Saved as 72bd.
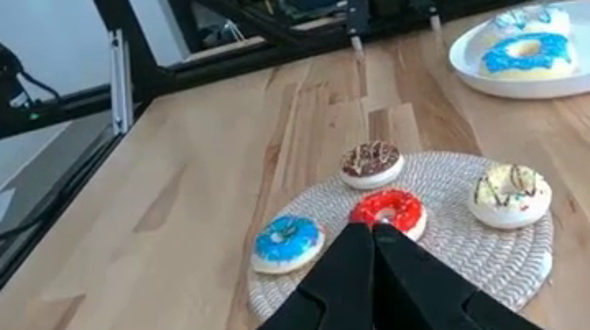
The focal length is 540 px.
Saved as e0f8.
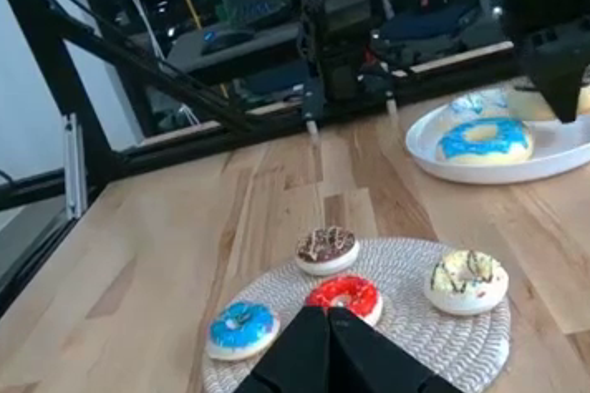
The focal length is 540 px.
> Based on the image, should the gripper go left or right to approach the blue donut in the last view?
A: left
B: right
B
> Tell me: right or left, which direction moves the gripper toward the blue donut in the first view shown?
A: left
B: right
B
